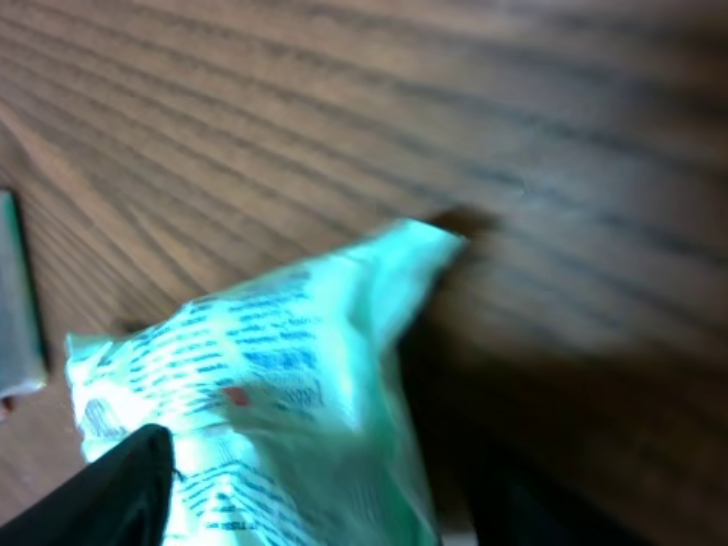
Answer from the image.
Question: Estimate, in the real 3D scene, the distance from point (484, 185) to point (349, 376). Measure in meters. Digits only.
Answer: 0.040

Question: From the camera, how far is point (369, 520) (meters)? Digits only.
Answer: 0.083

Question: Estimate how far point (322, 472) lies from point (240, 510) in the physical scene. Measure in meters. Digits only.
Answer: 0.017

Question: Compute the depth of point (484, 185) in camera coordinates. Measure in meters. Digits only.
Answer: 0.087

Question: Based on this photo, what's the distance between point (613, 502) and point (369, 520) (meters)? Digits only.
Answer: 0.043

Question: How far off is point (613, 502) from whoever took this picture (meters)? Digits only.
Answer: 0.088

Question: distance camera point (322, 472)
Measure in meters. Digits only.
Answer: 0.083

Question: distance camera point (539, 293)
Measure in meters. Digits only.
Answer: 0.087

